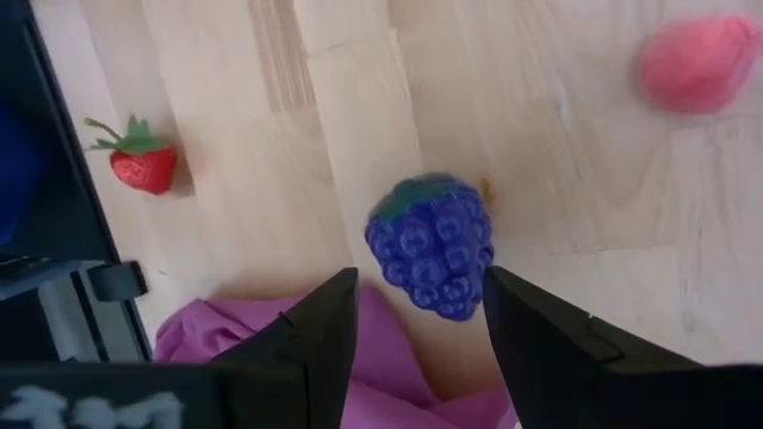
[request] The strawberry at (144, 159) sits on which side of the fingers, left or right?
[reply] left
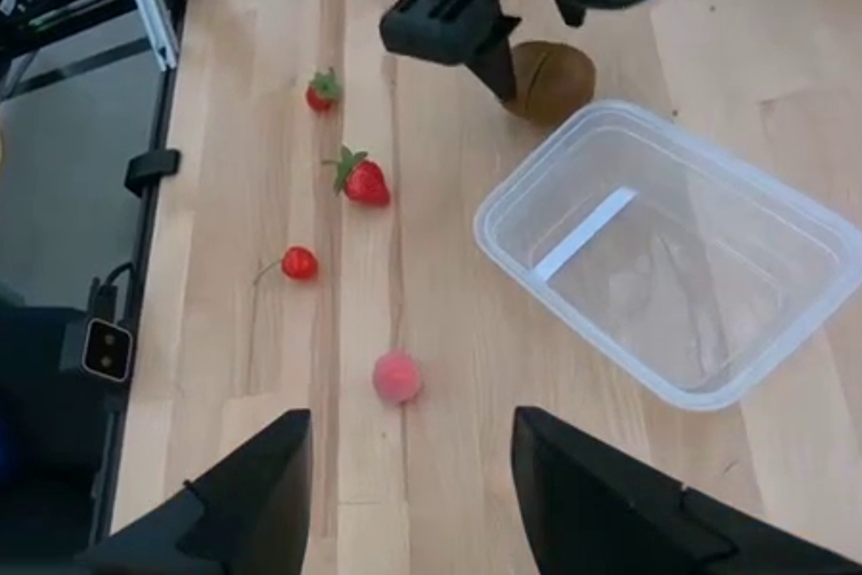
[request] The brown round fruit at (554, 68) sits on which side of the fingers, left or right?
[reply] right
